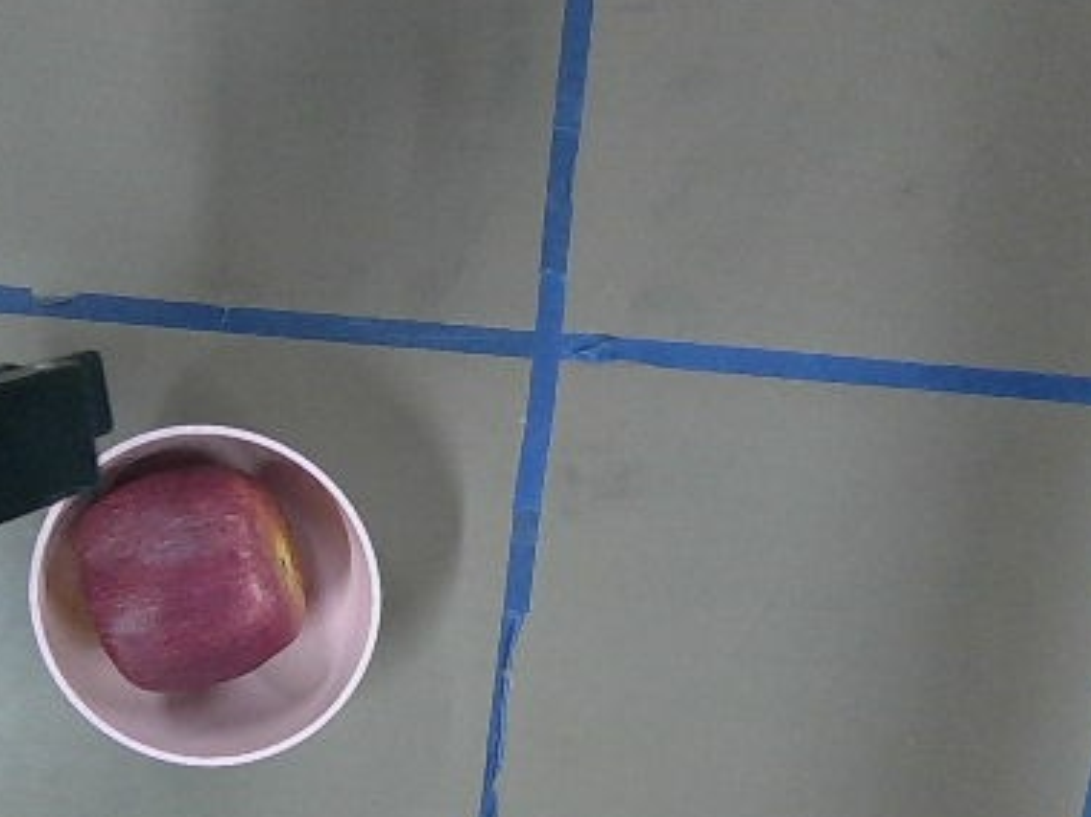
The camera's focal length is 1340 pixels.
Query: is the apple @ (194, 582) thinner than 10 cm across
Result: yes
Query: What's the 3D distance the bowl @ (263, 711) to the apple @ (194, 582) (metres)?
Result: about 0.065 m
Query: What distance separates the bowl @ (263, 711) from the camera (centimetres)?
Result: about 48.5 cm
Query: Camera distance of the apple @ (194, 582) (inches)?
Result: about 17.5 in
